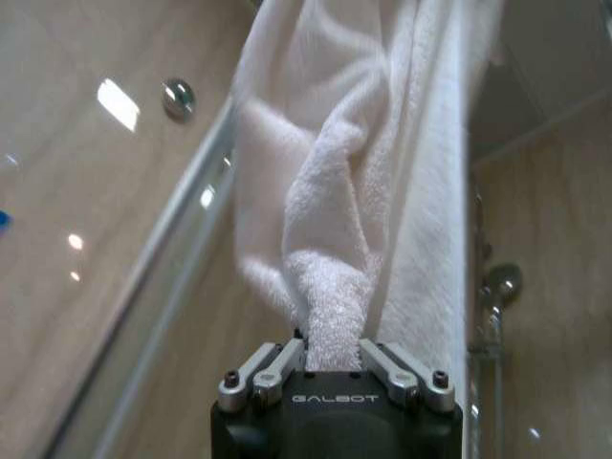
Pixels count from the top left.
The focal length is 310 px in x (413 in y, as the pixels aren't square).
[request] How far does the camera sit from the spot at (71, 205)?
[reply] 65.0 cm
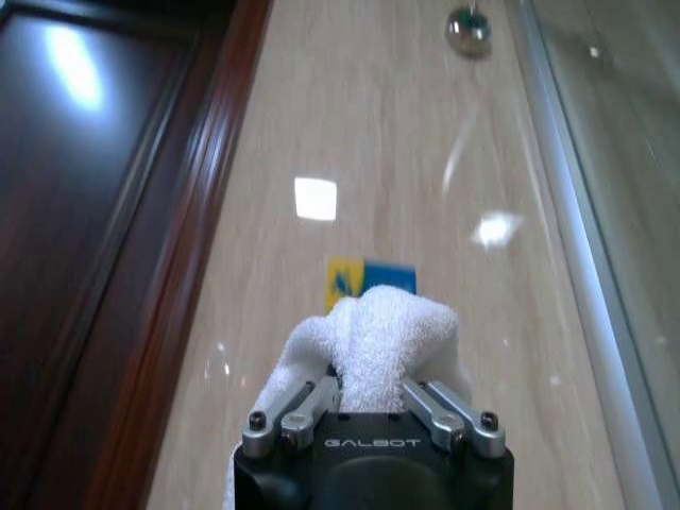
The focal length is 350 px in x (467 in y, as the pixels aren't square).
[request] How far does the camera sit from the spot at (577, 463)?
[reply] 31.8 cm
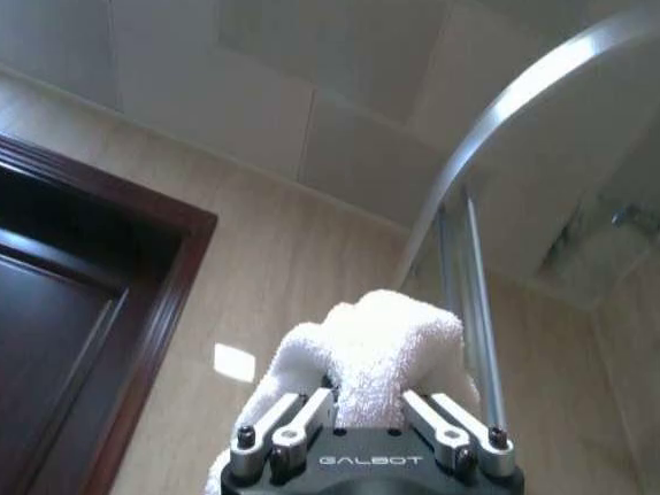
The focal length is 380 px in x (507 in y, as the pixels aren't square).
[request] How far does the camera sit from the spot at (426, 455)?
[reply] 13.3 cm
